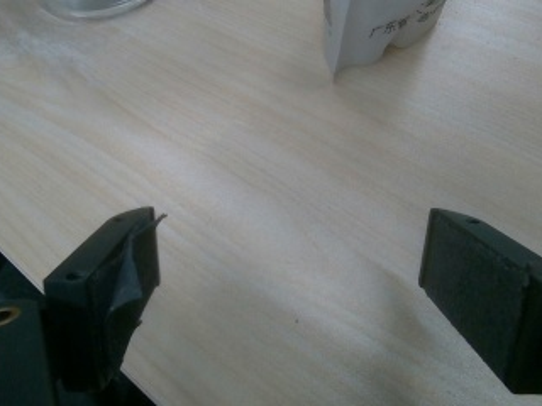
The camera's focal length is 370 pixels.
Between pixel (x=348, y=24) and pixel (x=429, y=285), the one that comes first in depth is pixel (x=429, y=285).
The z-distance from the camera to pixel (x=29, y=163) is 14.8 centimetres.
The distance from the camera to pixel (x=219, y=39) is 18.0 centimetres.
